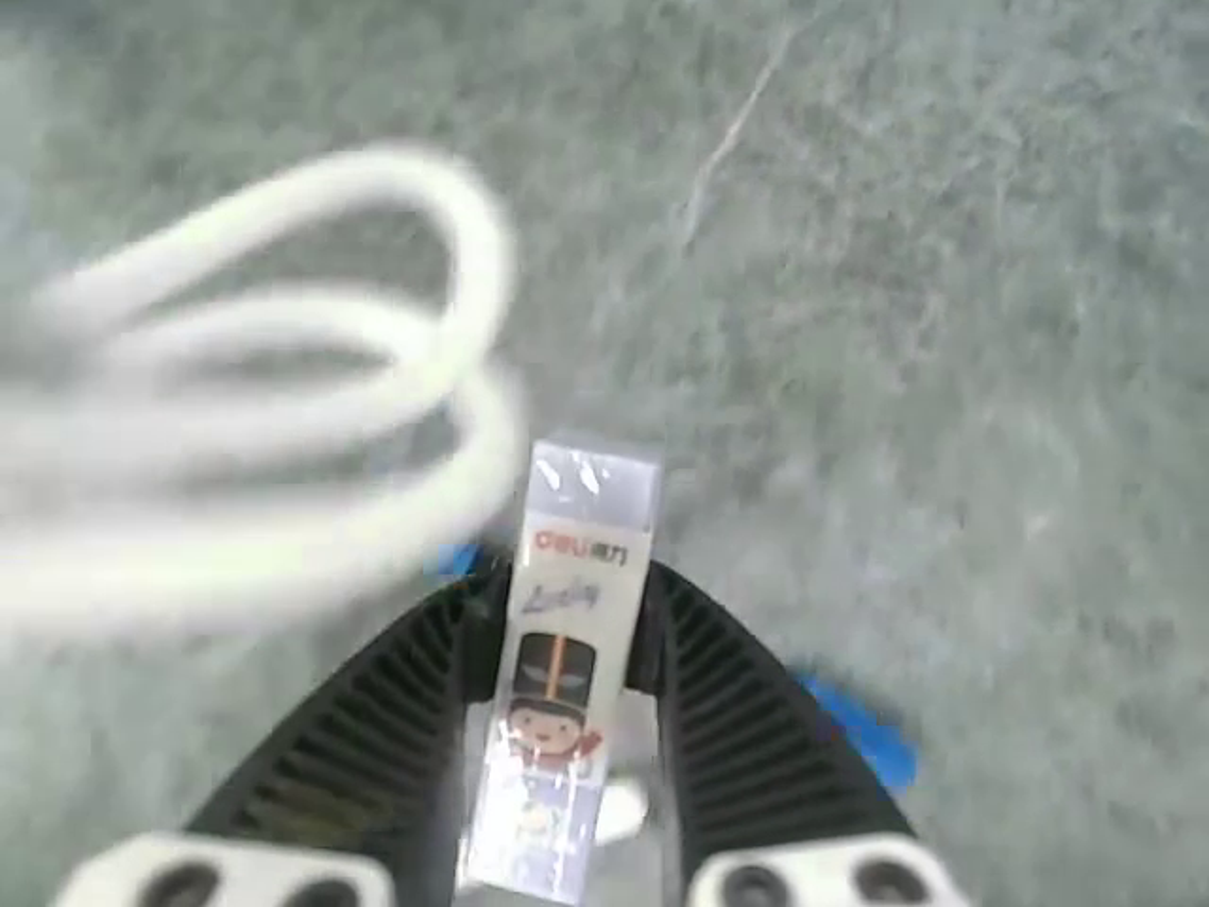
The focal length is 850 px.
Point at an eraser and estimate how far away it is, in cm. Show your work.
Pixel: (577, 520)
Opposite edges: (500, 659), (623, 681)
Size in the image = √((623 − 500)² + (681 − 659)²) = 125 px
Real size ≈ 1.8 cm
Distance = focal length × real size ÷ size in the image = 850 × 1.8 ÷ 125 = 12.2 cm
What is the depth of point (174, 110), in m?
0.170
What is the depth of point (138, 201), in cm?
17.6
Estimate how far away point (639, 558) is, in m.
0.122
